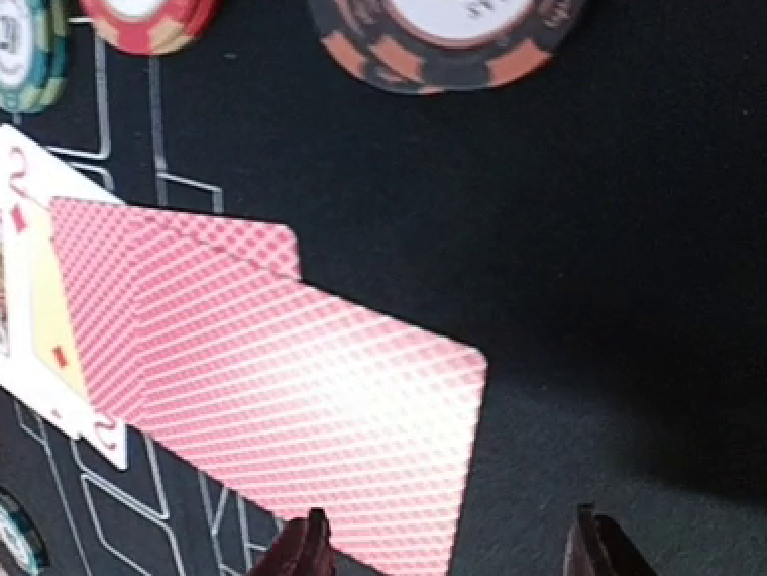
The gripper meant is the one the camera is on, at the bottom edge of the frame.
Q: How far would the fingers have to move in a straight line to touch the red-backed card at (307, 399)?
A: Around 5.0 centimeters
